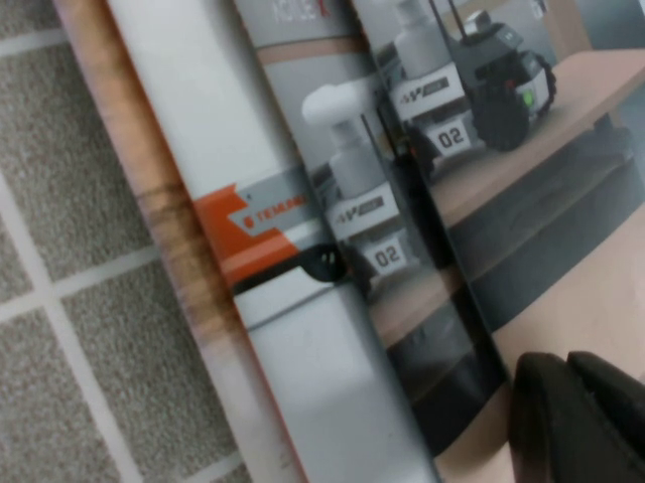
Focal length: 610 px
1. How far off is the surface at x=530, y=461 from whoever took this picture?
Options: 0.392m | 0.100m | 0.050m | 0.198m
0.100m
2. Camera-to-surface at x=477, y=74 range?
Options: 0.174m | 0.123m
0.123m
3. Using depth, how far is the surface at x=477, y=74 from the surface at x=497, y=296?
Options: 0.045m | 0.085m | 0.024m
0.045m
